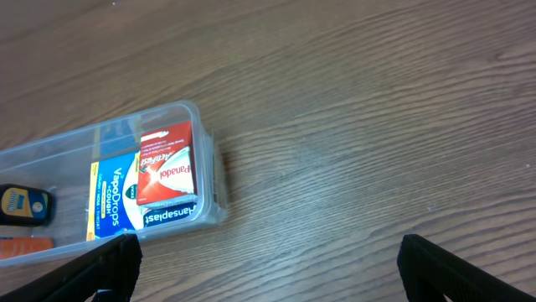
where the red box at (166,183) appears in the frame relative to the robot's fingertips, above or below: above
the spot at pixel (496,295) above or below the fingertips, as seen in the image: below
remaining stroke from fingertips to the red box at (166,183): 0.178 m
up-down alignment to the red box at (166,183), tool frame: down: 0.083 m
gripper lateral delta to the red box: left: 0.108 m
